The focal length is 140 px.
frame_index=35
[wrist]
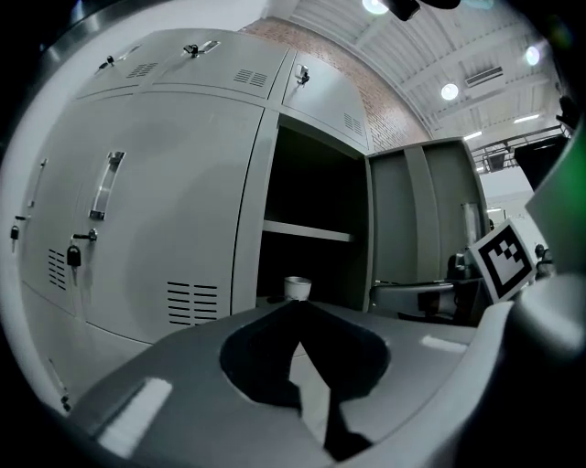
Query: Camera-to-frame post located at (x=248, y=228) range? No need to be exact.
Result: Around 7 inches.
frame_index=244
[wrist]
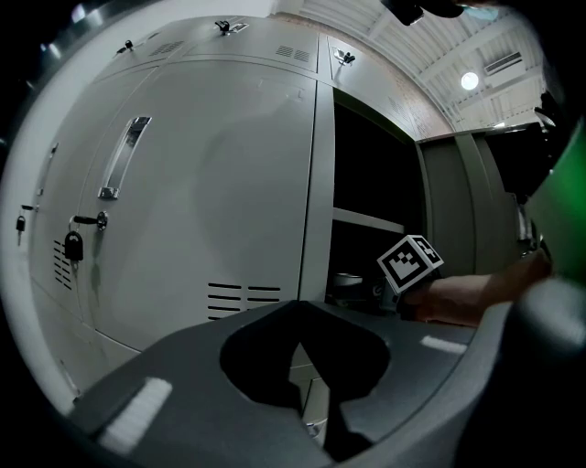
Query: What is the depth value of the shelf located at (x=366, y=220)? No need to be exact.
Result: Around 10 inches.
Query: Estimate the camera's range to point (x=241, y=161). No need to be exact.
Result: Around 5 inches.
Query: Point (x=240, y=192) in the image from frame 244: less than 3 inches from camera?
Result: No.
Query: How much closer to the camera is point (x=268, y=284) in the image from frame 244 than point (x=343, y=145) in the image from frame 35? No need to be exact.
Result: 7 inches.
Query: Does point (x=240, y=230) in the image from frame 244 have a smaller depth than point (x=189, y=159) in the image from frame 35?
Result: Yes.
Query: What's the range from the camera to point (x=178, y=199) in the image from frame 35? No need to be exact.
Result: Around 6 inches.
